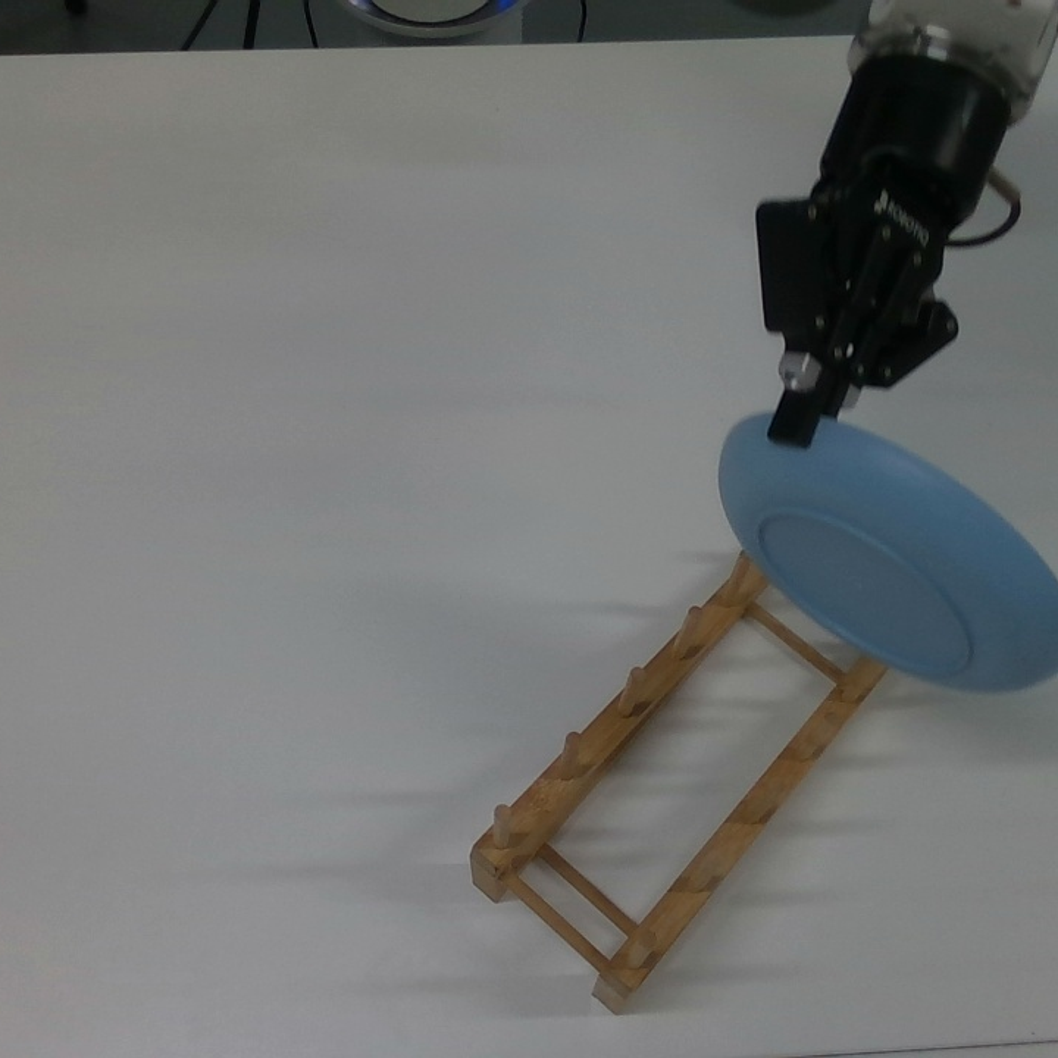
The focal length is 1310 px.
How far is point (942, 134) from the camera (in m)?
0.576
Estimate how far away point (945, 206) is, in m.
0.597
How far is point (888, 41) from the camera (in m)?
0.601
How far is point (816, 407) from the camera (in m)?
0.590
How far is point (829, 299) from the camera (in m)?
0.593
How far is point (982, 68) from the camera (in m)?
0.590
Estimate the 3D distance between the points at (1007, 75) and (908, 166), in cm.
6.6
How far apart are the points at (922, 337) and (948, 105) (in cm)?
10.6
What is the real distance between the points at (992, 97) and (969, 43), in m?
0.033
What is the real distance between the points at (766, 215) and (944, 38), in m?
0.111
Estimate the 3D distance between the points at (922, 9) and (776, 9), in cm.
15.6
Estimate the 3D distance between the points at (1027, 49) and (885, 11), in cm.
6.4
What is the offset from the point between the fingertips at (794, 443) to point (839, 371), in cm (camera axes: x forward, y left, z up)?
0.0, -2.1, 3.3
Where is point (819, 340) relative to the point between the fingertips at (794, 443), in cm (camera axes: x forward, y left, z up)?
-1.2, -0.9, 4.6
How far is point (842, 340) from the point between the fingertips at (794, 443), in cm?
5.1
